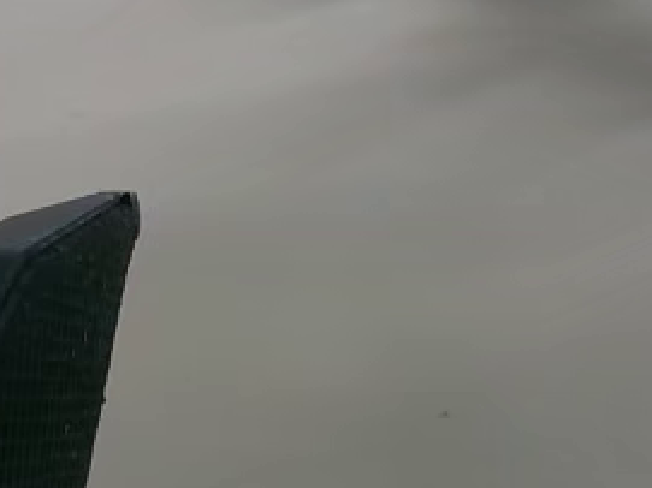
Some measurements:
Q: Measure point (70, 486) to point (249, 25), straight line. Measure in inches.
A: 14.7in
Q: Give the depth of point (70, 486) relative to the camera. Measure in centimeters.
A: 8.4cm
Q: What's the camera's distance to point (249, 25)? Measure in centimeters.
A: 43.8cm
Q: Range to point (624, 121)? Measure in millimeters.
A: 343mm
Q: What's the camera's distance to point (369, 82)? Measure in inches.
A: 15.1in
